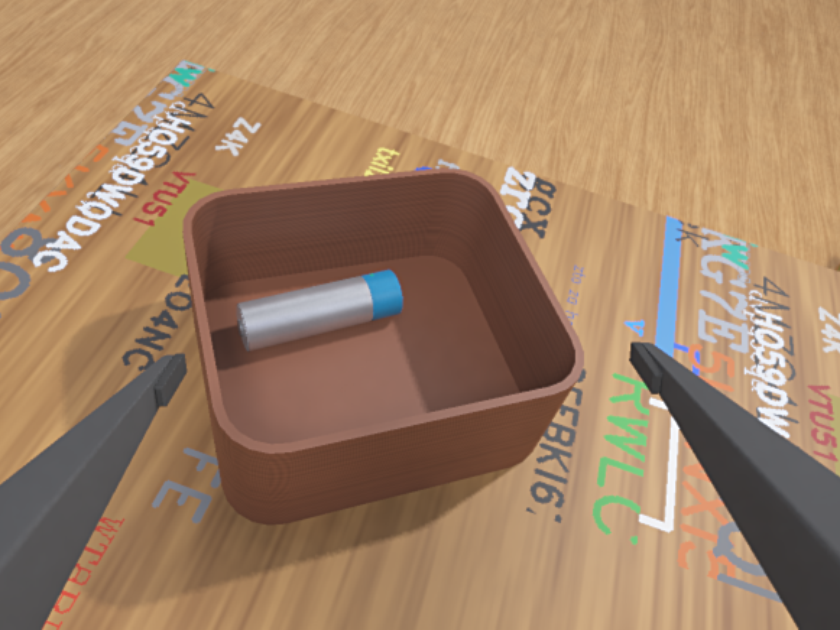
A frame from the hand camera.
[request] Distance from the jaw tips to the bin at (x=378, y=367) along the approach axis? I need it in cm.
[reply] 14.2
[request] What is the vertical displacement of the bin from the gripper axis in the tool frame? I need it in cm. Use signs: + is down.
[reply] +7.6
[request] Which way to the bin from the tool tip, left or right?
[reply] left
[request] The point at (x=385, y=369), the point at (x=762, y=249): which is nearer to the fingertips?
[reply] point at (x=385, y=369)
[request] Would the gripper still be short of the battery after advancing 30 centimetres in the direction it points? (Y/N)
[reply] N
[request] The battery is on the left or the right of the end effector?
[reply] left
